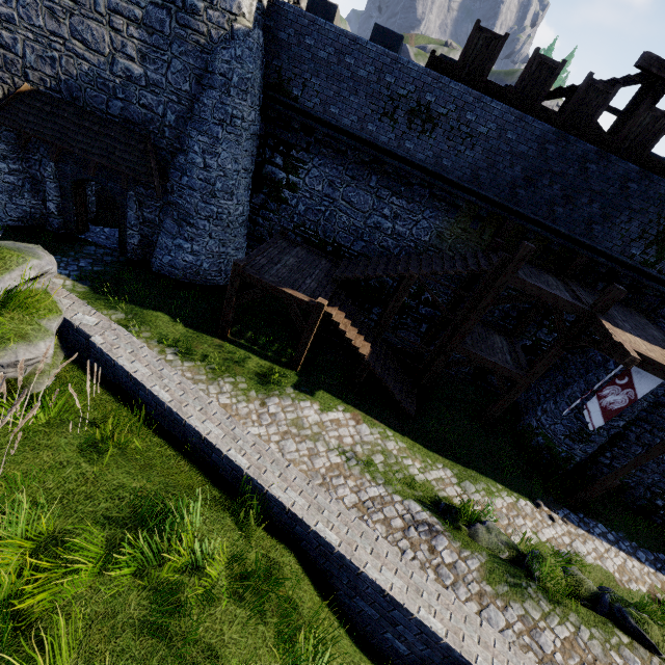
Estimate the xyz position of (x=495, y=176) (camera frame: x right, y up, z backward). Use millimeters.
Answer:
(5811, 5589, -11883)

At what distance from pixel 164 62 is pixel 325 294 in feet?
30.2

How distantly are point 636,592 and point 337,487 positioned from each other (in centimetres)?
998

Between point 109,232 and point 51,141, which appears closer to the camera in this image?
point 51,141

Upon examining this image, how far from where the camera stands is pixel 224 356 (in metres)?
11.9

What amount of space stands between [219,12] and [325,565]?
14.3 m

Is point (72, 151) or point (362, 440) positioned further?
point (72, 151)

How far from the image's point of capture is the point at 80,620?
112 inches

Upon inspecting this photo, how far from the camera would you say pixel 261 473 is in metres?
4.46

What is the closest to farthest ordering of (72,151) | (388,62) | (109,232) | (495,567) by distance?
1. (495,567)
2. (388,62)
3. (72,151)
4. (109,232)

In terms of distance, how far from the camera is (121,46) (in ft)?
35.3

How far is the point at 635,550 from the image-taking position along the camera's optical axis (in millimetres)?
11656

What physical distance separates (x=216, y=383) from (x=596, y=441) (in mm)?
13936

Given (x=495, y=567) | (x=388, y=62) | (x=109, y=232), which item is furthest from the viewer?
(x=109, y=232)

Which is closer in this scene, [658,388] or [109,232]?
[658,388]

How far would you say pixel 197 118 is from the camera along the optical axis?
1155 centimetres

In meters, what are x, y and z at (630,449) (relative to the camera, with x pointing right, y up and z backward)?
(11.23, -4.41, -12.54)

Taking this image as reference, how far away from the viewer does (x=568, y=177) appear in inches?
448

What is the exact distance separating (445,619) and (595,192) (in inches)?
532

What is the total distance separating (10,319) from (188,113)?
1035 centimetres

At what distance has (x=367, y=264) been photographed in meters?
13.1

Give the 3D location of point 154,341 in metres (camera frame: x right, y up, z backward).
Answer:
(-6.20, -0.31, -11.57)

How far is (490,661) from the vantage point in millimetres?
3760
